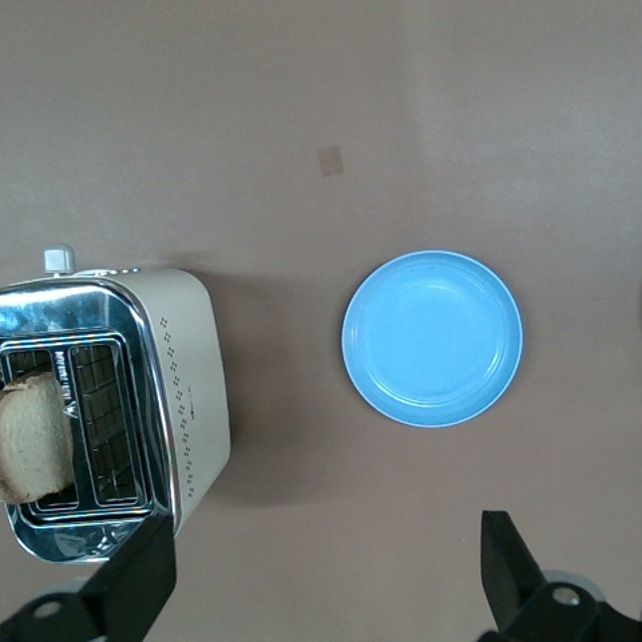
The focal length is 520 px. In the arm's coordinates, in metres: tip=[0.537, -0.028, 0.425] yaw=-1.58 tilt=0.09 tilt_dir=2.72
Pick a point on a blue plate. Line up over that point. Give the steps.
Blue plate: pixel (432, 331)
Going straight down, the gripper lands at: (368, 317)
Error right in the picture ≈ 0.072 m
Error up in the picture ≈ -0.016 m
Picture right, in the arm's axes = (cos(yaw), sin(yaw)) = (cos(-1.58), sin(-1.58)) = (-0.009, -1.000)
Picture up, in the arm's axes = (-sin(yaw), cos(yaw)) = (1.000, -0.009)
Move = error right * picture right + error up * picture up = 0.072 * (-0.009, -1.000) + (-0.016) * (1.000, -0.009) = (-0.017, -0.072) m
Target = tip + move = (0.537, -0.028) + (-0.017, -0.072) = (0.520, -0.100) m
Distance to move = sqrt((-0.017)^2 + (-0.072)^2) = 0.074 m
Already lined up (within 0.02 m)? 0.074 >= 0.02, so no
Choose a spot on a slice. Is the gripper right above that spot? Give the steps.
Slice: pixel (22, 434)
Going straight down, the gripper lands at: (368, 317)
Error right in the picture ≈ -0.268 m
Error up in the picture ≈ -0.058 m
Picture right, in the arm's axes = (cos(yaw), sin(yaw)) = (cos(-1.58), sin(-1.58)) = (-0.009, -1.000)
Picture up, in the arm's axes = (-sin(yaw), cos(yaw)) = (1.000, -0.009)
Move = error right * picture right + error up * picture up = -0.268 * (-0.009, -1.000) + (-0.058) * (1.000, -0.009) = (-0.056, 0.269) m
Target = tip + move = (0.537, -0.028) + (-0.056, 0.269) = (0.481, 0.241) m
Distance to move = sqrt((-0.056)^2 + 0.269^2) = 0.275 m
Lined up (within 0.02 m)? 0.275 >= 0.02, so no
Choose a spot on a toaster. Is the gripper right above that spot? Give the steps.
Toaster: pixel (126, 340)
Going straight down, the gripper lands at: (368, 317)
Error right in the picture ≈ -0.190 m
Error up in the picture ≈ 0.011 m, after correcting for the viewing angle (in raw pixels, the point is below the landing spot)
Picture right, in the arm's axes = (cos(yaw), sin(yaw)) = (cos(-1.58), sin(-1.58)) = (-0.009, -1.000)
Picture up, in the arm's axes = (-sin(yaw), cos(yaw)) = (1.000, -0.009)
Move = error right * picture right + error up * picture up = -0.190 * (-0.009, -1.000) + 0.011 * (1.000, -0.009) = (0.013, 0.190) m
Target = tip + move = (0.537, -0.028) + (0.013, 0.190) = (0.550, 0.162) m
Distance to move = sqrt(0.013^2 + 0.190^2) = 0.190 m
Lined up (within 0.02 m)? 0.190 >= 0.02, so no
